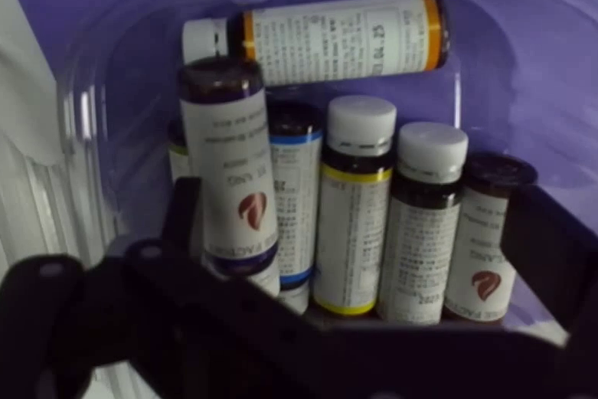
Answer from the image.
Q: A bar sliding in from the right side of the image would reach which one last, the yellow-banded bottle seen at x=356, y=234 or the red-logo bottle seen at x=228, y=166?
A: the red-logo bottle
Q: Counting pixel columns from the left edge, does the orange-banded bottle seen at x=344, y=40 sit in a lower-numbered column than the red-logo bottle seen at x=228, y=166?
A: no
